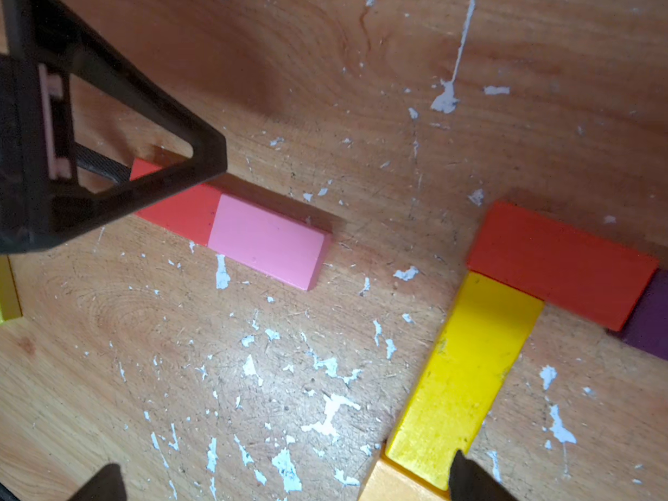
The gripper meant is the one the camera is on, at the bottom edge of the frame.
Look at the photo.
forward gap from the jaw tips along the approach axis to the yellow bar seen at <465, 373> ... 62 mm.
lateral move to align with the yellow bar seen at <465, 373> ... Right: 76 mm.
